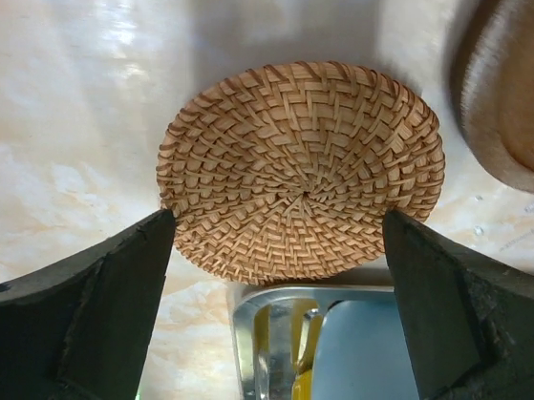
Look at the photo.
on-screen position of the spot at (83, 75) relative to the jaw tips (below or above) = above
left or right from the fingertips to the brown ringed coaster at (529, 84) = right
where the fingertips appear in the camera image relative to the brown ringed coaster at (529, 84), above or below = below
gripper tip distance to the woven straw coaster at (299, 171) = 2.6 cm
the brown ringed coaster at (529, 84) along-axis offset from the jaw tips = 1.2 cm
